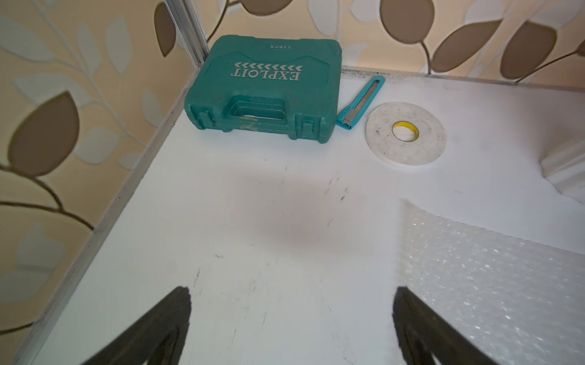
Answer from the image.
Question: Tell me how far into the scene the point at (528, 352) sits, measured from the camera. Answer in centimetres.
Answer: 20.6 centimetres

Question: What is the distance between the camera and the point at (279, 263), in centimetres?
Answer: 26.0 centimetres

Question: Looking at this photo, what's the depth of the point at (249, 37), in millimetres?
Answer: 394 millimetres

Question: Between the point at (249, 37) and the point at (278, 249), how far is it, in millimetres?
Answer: 372 millimetres

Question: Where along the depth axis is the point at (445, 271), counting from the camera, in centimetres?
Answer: 24.4 centimetres

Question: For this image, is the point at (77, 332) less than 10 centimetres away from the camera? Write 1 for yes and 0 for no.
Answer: 0

